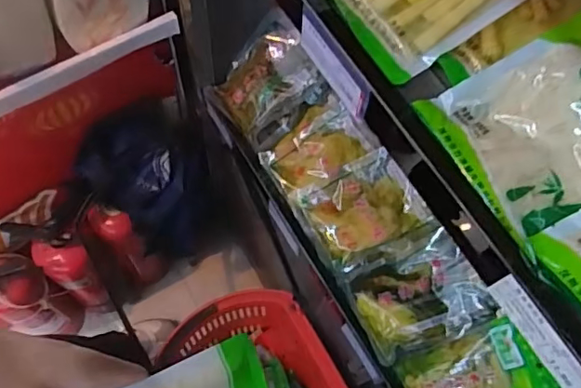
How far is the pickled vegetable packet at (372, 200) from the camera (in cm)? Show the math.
Edge pixels: (311, 234), (409, 180)
Actual size ≈ 18.3 cm
Size in pixels = √((409 − 311)² + (234 − 180)²) = 112 px
Focal length ≈ 540 px
Depth = focal length × actual size / size in pixels = 540 × 18.3 / 112 = 88.2 cm
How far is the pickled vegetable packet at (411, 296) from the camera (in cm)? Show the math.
Edge pixels: (359, 322), (472, 267)
Actual size ≈ 19.2 cm
Size in pixels = √((472 − 359)² + (322 − 267)²) = 126 px
Depth = focal length × actual size / size in pixels = 540 × 19.2 / 126 = 82.3 cm
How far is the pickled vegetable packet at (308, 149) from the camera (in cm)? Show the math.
Edge pixels: (275, 180), (351, 118)
Actual size ≈ 16.8 cm
Size in pixels = √((351 − 275)² + (180 − 118)²) = 98 px
Depth = focal length × actual size / size in pixels = 540 × 16.8 / 98 = 92.6 cm
